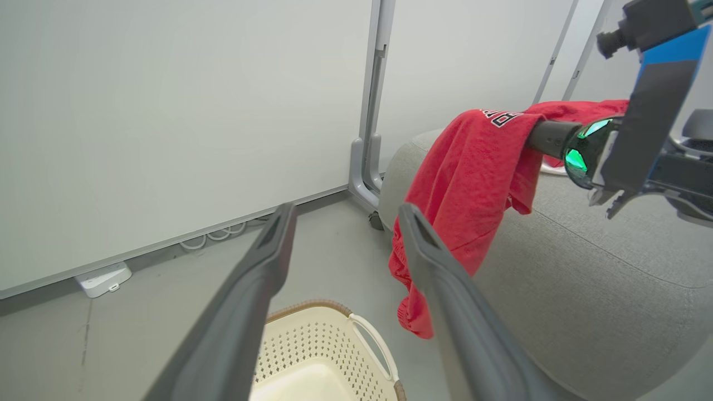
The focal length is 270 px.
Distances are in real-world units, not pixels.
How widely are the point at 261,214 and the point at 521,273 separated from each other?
638mm

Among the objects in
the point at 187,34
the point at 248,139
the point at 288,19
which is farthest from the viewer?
the point at 248,139

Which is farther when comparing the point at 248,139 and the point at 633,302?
the point at 248,139

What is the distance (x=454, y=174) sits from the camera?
0.218m

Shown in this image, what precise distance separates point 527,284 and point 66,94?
0.796 metres

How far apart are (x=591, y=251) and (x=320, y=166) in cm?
64.5

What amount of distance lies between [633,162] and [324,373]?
540mm

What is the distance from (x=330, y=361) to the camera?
19.52 inches

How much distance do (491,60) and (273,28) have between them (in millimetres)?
865

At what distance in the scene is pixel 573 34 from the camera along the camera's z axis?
121.4cm

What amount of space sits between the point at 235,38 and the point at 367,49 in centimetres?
33.4

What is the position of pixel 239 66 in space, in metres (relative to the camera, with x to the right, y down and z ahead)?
(-0.239, -0.259, 0.560)

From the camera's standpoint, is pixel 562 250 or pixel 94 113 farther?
pixel 94 113

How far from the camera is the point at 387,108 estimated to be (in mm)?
863

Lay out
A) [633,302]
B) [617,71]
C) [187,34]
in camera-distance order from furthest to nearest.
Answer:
[617,71]
[187,34]
[633,302]

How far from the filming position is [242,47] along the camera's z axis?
547mm

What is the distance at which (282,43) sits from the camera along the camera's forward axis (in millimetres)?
588

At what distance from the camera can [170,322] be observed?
55.7 centimetres

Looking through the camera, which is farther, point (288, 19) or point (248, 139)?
point (248, 139)

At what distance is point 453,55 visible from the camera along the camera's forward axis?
3.000ft

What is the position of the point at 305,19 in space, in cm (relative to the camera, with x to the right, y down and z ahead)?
(-10.8, -37.8, 59.2)

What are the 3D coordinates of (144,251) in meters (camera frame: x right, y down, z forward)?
(-0.494, 0.142, 0.629)

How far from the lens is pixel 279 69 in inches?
24.03
